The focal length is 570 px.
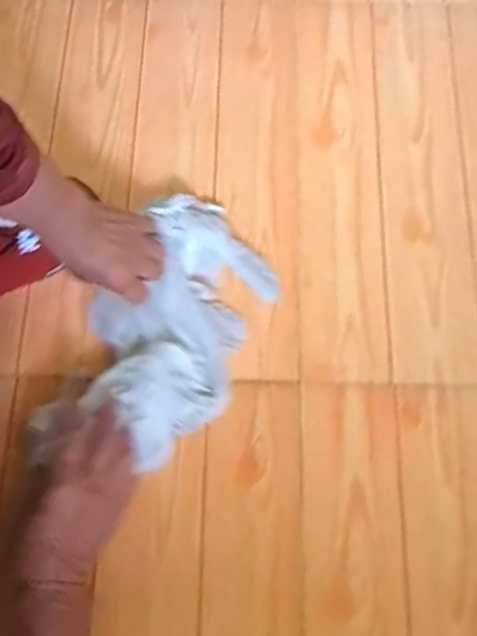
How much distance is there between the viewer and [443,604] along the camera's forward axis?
23.57 inches

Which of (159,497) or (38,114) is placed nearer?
(159,497)

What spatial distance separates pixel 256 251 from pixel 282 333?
100mm

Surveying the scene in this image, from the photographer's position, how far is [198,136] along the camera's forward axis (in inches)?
27.36

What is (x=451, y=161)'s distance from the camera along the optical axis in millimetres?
692

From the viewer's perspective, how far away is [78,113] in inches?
27.63

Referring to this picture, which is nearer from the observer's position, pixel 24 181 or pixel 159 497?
pixel 24 181

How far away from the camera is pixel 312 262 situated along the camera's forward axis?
663 mm

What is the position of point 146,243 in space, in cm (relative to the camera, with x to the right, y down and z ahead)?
(-9.7, -8.0, 59.3)

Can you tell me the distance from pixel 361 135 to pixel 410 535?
1.490 feet

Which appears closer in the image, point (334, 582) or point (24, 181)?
point (24, 181)

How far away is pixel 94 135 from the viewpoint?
2.285ft

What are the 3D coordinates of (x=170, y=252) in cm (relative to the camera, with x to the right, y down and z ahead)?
(-7.5, -7.4, 62.9)

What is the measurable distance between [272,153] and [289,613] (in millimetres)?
494

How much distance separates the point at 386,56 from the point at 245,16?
198mm

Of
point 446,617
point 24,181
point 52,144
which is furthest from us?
point 52,144

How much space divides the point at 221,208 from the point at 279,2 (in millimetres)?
324

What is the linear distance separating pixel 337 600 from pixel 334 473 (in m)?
0.116

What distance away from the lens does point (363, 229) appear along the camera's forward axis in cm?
67.2

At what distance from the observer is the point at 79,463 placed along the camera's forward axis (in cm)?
51.0

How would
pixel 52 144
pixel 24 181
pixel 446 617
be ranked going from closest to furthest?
pixel 24 181, pixel 446 617, pixel 52 144

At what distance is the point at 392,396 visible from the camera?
2.072 feet

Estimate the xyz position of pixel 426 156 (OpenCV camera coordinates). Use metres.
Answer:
(0.234, -0.202, 0.691)
